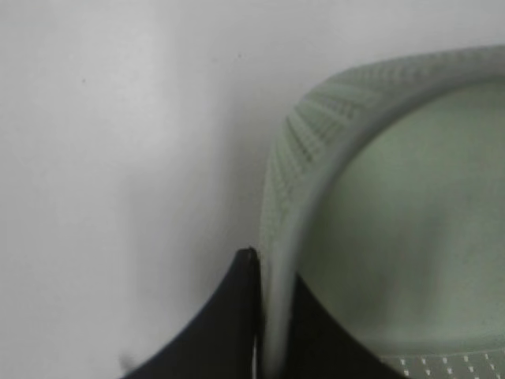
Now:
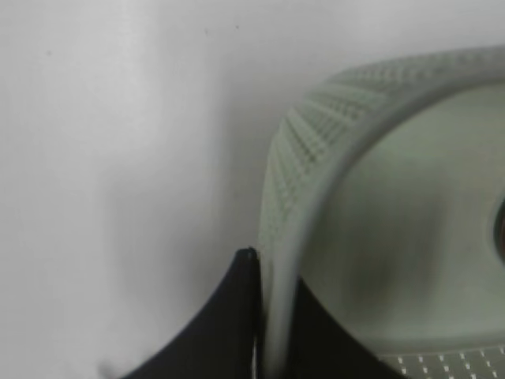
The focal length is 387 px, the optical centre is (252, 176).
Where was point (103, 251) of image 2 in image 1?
[126, 249]
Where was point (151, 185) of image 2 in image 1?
[167, 190]
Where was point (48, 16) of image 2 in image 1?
[83, 51]
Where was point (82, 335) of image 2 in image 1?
[107, 328]
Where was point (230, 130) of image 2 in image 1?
[235, 141]
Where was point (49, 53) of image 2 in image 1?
[84, 81]
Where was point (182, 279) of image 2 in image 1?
[195, 274]
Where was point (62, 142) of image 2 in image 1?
[93, 155]
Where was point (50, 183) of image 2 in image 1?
[82, 190]
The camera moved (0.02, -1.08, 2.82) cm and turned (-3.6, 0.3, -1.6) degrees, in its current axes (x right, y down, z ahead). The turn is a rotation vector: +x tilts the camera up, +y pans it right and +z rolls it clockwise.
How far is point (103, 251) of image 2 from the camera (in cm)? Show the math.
Same point in image 1: (126, 249)
Lens distortion: small
Corrected for the turn = (126, 249) rotated by (3.6, -0.3, 1.6) degrees = (123, 221)
Disparity in y = 221 − 251 = -30 px
Pixels from centre = 221 − 176 = 45 px
Depth = (focal length × move down − pixels from centre × move ahead) / disparity = (387 × (-1.08) − 45 × 2.82) / (-30) = (-417.96 − 126.9) / (-30) = -544.86 / (-30) = 18.2 cm
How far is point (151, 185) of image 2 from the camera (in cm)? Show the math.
Same point in image 1: (167, 190)
Lens distortion: small
Corrected for the turn = (167, 190) rotated by (3.6, -0.3, 1.6) degrees = (165, 163)
Disparity in y = 163 − 185 = -22 px
Pixels from centre = 163 − 176 = -13 px
Depth = (focal length × move down − pixels from centre × move ahead) / disparity = (387 × (-1.08) − (-13) × 2.82) / (-22) = (-417.96 − (-36.66)) / (-22) = -381.3 / (-22) = 17.3 cm
